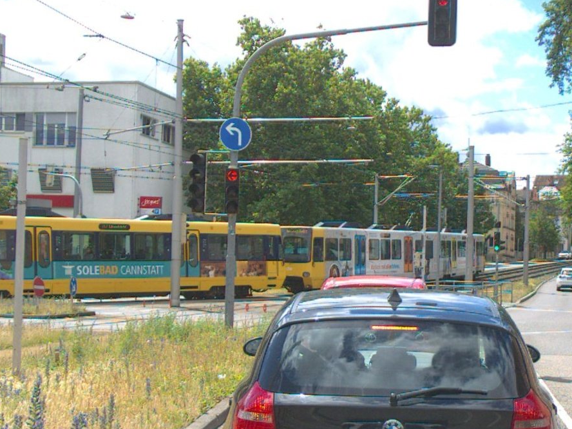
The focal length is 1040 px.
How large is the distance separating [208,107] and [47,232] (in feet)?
116

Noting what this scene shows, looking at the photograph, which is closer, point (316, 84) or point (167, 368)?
point (167, 368)

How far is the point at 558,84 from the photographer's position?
38.3 m

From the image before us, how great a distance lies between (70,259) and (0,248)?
320 cm

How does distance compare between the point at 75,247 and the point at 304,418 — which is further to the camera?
the point at 75,247

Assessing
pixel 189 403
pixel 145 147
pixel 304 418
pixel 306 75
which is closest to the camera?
pixel 304 418

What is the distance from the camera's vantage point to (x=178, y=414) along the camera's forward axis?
9756 mm

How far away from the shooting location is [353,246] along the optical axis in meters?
57.0

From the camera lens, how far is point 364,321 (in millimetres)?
4575

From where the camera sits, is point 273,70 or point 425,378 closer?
point 425,378

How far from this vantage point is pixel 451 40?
18.6 metres

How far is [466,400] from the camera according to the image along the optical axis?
4320 millimetres

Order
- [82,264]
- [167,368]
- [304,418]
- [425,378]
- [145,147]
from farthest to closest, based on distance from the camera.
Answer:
1. [145,147]
2. [82,264]
3. [167,368]
4. [425,378]
5. [304,418]

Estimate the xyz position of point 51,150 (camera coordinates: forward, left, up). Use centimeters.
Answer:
(7117, 1564, 406)

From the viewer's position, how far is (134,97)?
69749 mm

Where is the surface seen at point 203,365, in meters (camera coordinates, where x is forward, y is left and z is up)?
(13.94, 1.10, -1.93)

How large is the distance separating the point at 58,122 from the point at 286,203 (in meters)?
16.1

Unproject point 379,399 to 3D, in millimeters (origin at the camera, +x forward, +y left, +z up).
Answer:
(4454, -402, -761)

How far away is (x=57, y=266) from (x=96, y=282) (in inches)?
76.3

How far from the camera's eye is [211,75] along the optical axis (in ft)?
256

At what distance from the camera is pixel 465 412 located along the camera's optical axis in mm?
4219

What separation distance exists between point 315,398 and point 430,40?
15.0 m

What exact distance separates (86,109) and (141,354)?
5820 cm
